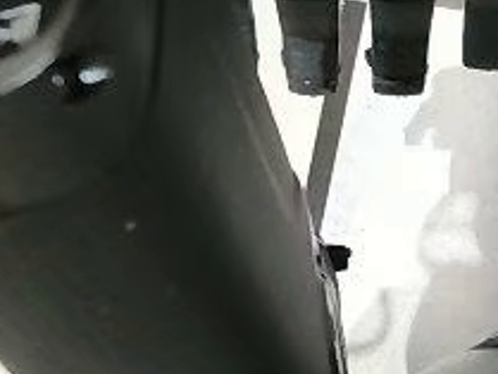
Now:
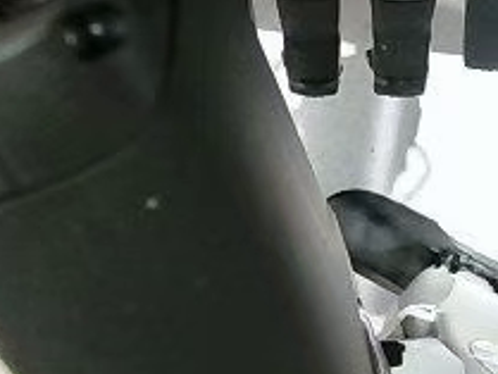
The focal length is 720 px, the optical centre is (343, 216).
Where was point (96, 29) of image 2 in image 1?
on the gripper
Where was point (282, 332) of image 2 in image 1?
on the gripper
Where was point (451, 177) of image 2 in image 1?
out of view
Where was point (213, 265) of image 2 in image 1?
on the gripper
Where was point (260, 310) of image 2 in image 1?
on the gripper
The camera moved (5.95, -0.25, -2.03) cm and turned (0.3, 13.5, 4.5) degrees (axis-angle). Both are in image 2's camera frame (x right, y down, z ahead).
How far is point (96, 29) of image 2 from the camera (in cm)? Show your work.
Same point in image 1: it moves with the camera, so can't triangulate
Depth by eye ≈ 5.0 cm
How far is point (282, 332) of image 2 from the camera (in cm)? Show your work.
Same point in image 1: it moves with the camera, so can't triangulate
Depth by eye ≈ 7.4 cm
